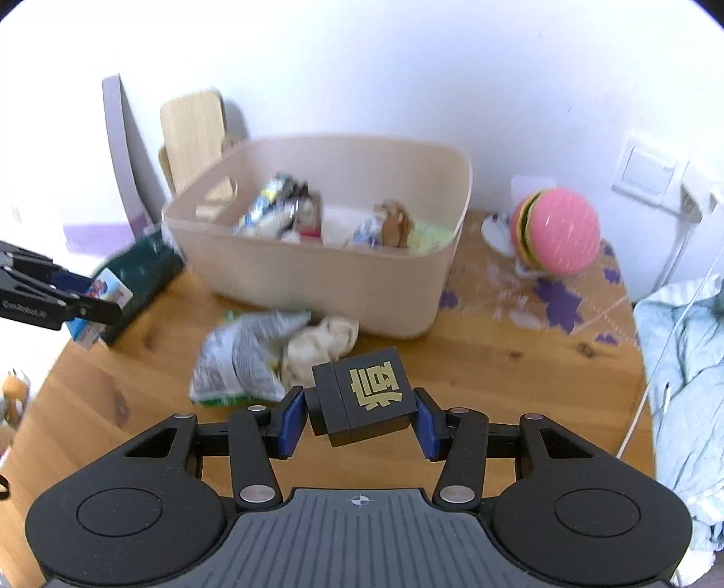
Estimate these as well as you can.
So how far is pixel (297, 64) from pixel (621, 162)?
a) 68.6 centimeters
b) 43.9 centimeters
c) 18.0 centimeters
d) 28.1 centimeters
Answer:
b
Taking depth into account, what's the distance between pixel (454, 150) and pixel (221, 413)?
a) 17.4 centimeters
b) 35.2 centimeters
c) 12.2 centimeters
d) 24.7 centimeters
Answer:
b
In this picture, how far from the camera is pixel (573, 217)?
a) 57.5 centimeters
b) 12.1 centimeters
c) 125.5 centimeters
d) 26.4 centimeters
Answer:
d
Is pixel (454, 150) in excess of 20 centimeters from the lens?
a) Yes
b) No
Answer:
a
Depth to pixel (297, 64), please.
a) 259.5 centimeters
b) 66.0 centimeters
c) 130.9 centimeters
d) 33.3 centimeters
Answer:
d
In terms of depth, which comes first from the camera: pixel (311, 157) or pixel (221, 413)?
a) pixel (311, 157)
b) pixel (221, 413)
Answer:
b
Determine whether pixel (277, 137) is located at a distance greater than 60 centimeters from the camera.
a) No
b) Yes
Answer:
a
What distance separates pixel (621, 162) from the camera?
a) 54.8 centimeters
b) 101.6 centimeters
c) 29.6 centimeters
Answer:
c
